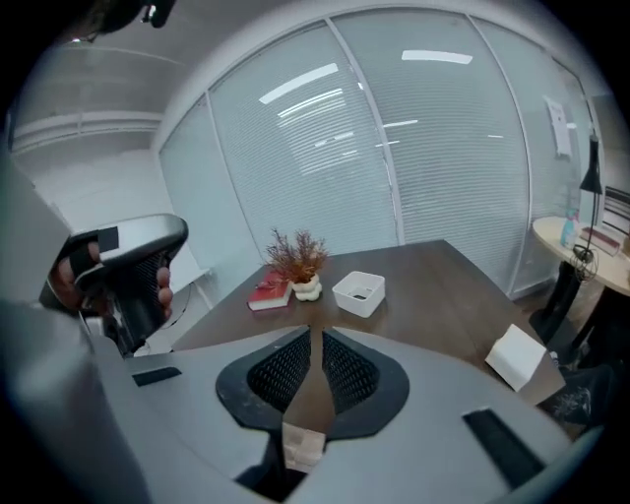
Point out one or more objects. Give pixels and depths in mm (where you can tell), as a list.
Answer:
- white tissue holder (358, 294)
- dried plant (296, 261): 504 mm

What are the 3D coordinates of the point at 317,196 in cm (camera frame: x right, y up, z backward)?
(1.6, 36.4, -94.1)

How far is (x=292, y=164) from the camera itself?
896mm

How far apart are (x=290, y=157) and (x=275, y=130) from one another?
0.236 meters

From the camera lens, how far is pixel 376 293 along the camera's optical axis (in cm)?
43.2

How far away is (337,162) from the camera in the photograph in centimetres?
82.0

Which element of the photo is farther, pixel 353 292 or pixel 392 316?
pixel 353 292

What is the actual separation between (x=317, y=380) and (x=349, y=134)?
1.104m

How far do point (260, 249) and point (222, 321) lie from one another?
745mm

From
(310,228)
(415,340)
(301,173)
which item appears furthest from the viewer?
(310,228)

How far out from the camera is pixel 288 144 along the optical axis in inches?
33.19

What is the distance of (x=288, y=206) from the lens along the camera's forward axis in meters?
1.023

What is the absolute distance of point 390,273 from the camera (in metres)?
0.597

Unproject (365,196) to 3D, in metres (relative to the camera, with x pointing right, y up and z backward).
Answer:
(0.310, 0.340, -0.854)

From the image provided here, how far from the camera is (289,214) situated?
1.045 metres

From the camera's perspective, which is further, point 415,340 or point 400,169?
point 400,169

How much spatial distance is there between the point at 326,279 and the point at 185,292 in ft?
6.322

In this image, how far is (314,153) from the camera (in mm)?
829
